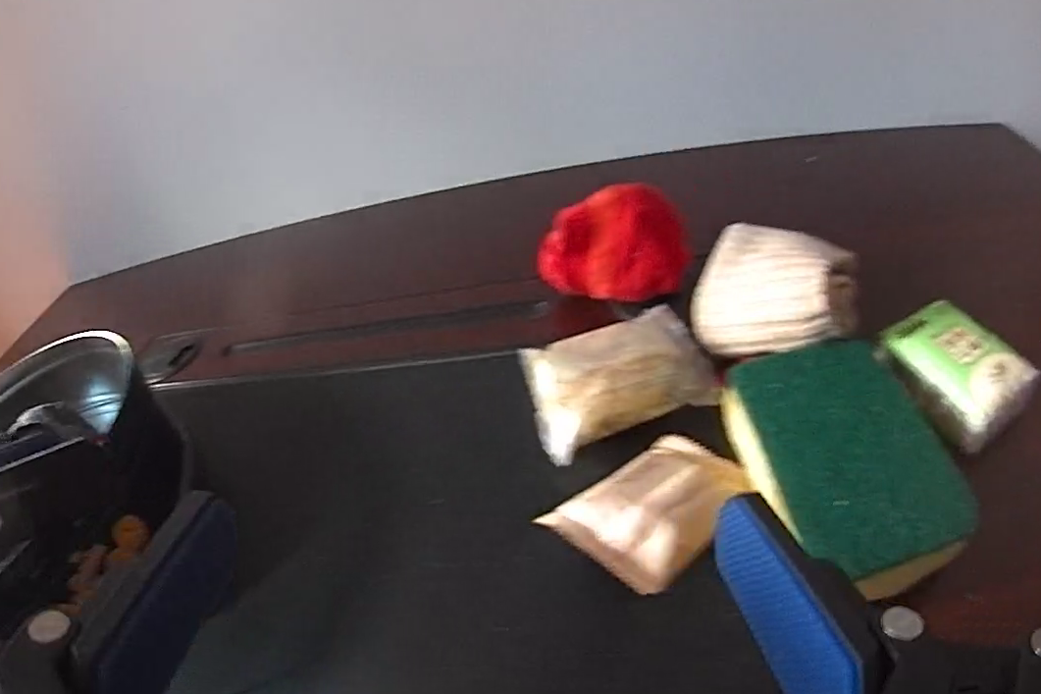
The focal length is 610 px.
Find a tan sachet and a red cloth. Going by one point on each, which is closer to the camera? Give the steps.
Tan sachet: pixel (646, 511), depth: about 18.7 cm
Red cloth: pixel (611, 240), depth: about 30.8 cm
Comparison: 18.7 < 30.8
Closer: tan sachet
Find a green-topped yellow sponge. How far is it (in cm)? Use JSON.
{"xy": [843, 453], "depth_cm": 17.0}
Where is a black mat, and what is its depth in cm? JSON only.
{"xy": [442, 639], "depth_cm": 18.7}
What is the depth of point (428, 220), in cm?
47.3
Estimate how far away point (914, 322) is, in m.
0.214
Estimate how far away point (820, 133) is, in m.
0.440
